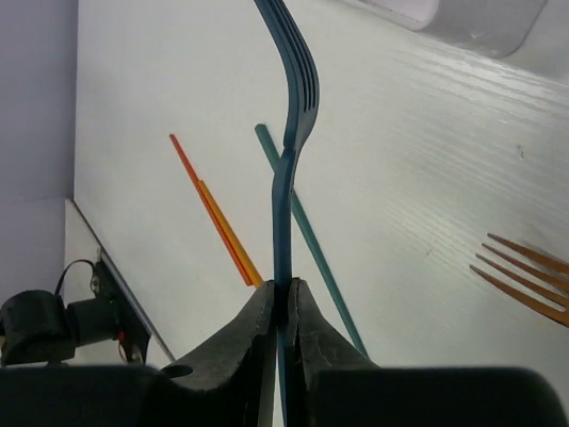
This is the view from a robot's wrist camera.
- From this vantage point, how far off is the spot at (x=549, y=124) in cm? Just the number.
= 16.9
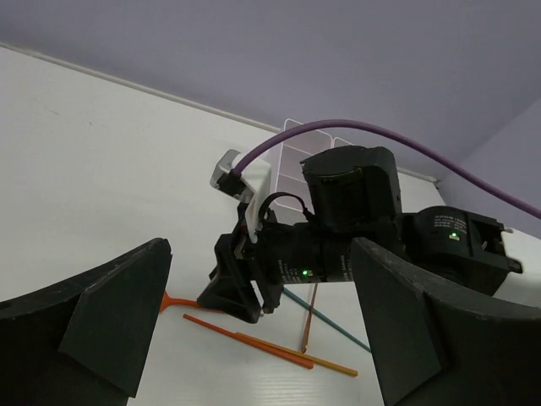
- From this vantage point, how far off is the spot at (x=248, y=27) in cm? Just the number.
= 62.2
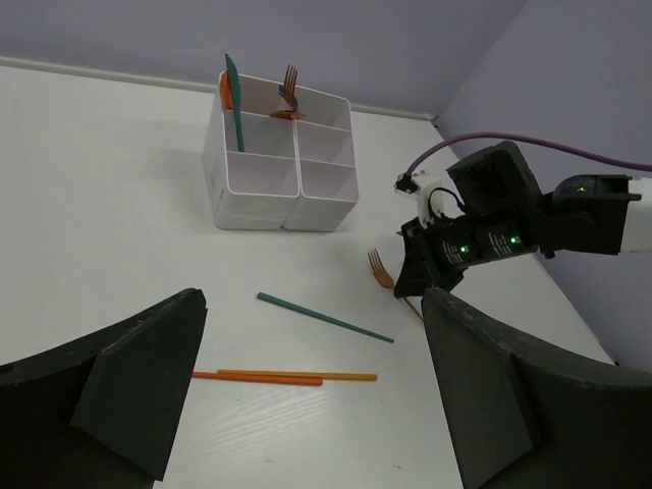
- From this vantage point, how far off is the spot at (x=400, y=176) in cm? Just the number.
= 50.4
